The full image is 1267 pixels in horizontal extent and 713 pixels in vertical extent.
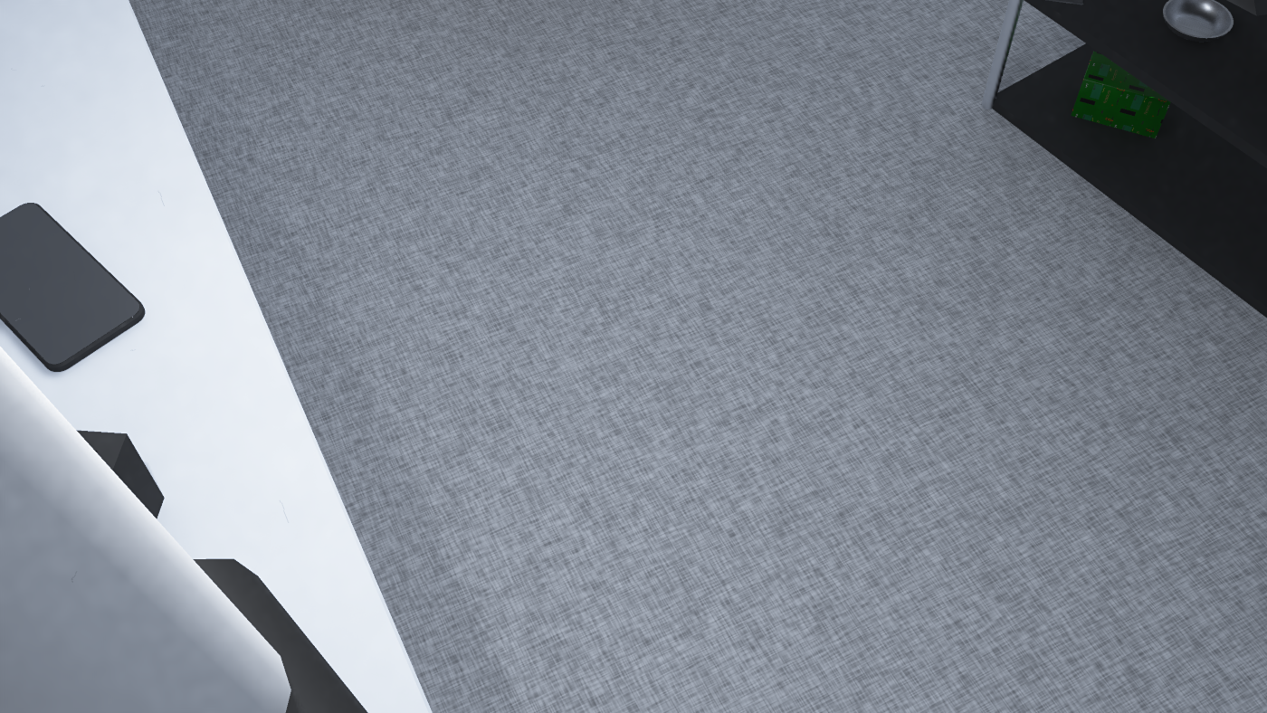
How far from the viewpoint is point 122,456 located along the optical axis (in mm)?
770

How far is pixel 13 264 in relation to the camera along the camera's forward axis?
0.946m

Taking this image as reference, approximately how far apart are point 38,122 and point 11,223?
0.121 m

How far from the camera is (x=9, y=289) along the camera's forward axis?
3.055 ft

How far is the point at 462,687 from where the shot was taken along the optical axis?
140.4 centimetres

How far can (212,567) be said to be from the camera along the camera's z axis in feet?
1.779

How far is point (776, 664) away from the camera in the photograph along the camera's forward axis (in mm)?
1415

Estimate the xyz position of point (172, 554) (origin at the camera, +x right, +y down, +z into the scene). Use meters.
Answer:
(-0.147, 0.063, 0.410)

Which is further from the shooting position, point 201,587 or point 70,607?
point 201,587

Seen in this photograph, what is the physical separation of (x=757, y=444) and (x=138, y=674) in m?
1.240

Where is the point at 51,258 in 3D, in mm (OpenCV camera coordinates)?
(-430, -73, 949)

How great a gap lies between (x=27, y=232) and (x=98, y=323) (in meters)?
0.115

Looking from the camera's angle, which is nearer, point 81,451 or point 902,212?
point 81,451

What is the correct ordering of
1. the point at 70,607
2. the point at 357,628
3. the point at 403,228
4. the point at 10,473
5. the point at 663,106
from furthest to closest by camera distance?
the point at 663,106
the point at 403,228
the point at 357,628
the point at 70,607
the point at 10,473

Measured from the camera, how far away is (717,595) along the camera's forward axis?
4.810ft

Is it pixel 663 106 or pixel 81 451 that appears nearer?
pixel 81 451

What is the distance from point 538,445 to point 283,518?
0.776m

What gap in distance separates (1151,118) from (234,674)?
173.1cm

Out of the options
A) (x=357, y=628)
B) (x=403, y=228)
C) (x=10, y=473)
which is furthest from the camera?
(x=403, y=228)

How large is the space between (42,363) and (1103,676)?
110.9cm

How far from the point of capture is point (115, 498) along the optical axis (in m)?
0.371

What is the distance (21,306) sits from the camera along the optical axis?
92.2 centimetres

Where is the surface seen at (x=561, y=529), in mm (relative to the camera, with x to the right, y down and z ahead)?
(-85, 205, 1520)
